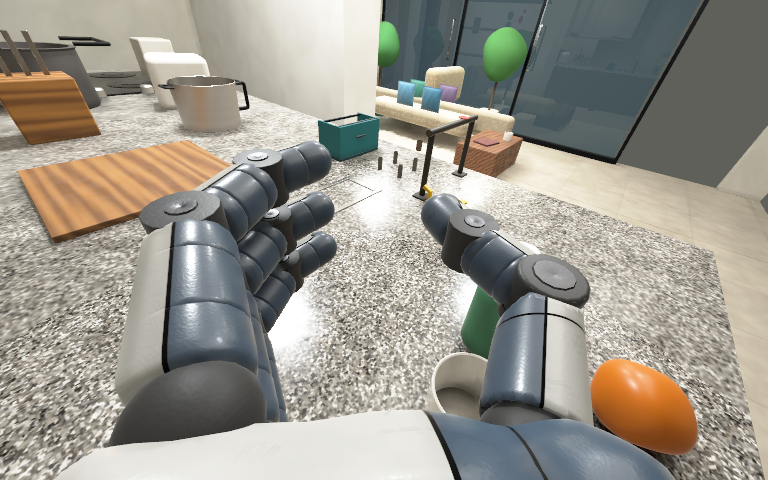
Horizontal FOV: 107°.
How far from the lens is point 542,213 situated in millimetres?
971

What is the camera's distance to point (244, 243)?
0.097 metres

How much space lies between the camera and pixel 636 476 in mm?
36

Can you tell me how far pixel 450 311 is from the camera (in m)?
0.601

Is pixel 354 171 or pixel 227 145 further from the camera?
pixel 227 145

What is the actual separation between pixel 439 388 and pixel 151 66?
1975mm

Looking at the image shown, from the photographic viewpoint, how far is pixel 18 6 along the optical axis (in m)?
2.516

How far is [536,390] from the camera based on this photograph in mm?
62

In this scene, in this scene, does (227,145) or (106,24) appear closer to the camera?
(227,145)

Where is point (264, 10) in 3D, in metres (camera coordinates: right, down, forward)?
(-1.091, -2.095, 2.638)

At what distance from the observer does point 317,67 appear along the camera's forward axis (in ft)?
8.269

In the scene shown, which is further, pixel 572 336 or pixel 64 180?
pixel 64 180

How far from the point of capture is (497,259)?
99 mm

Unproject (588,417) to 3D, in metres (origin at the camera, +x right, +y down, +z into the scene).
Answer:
(0.043, 0.037, 0.060)

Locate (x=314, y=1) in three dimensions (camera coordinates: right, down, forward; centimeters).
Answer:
(-54.2, -185.9, 225.2)

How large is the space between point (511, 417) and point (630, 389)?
49.1 centimetres

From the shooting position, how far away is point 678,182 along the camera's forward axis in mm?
3847

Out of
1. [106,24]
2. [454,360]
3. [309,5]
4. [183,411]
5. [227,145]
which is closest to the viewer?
[183,411]

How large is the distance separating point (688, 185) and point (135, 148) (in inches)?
222.35

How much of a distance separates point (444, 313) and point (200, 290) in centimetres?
58.5

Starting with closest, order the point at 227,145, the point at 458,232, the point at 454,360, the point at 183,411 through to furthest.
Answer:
the point at 183,411
the point at 458,232
the point at 454,360
the point at 227,145

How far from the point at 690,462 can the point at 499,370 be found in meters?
0.604

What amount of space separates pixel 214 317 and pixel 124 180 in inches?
46.60
